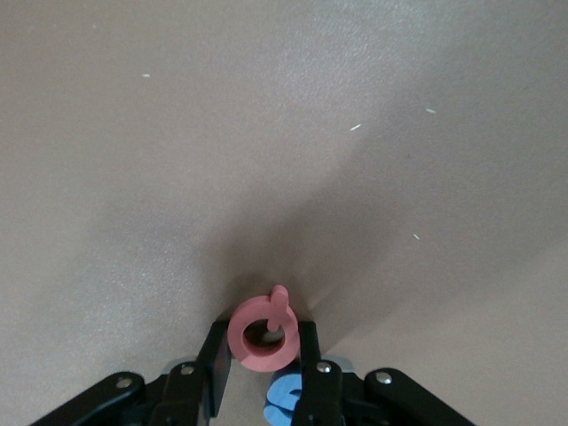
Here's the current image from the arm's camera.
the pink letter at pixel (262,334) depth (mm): 158
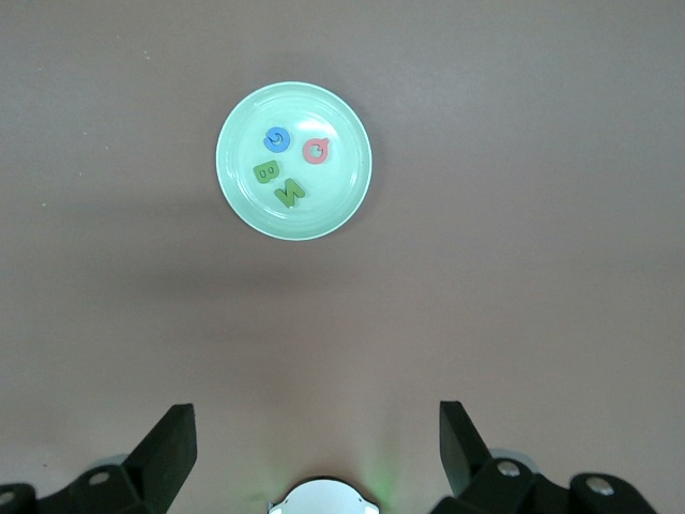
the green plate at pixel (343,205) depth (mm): 557
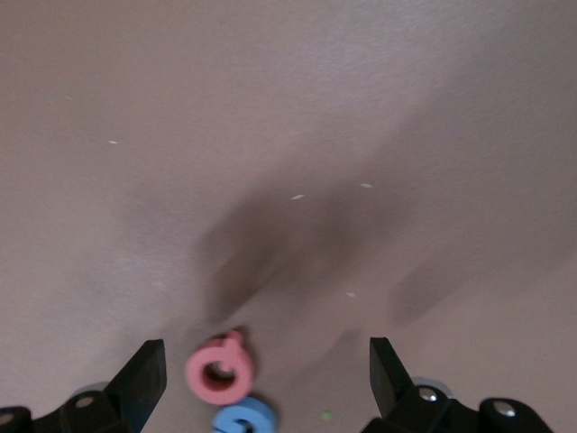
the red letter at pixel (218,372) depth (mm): 182
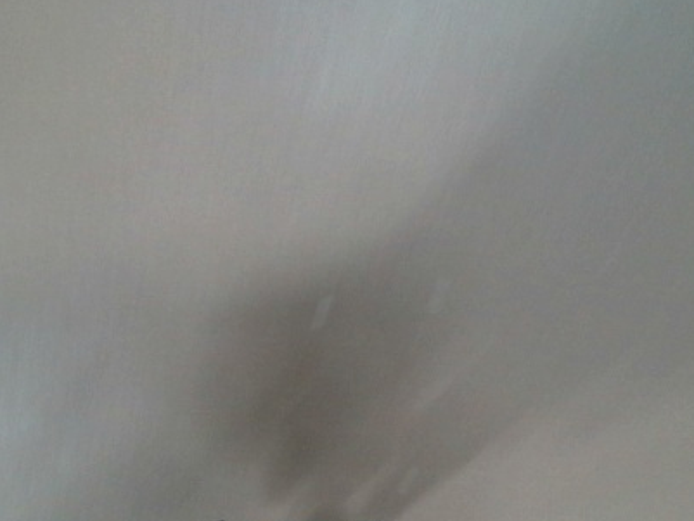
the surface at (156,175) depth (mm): 169
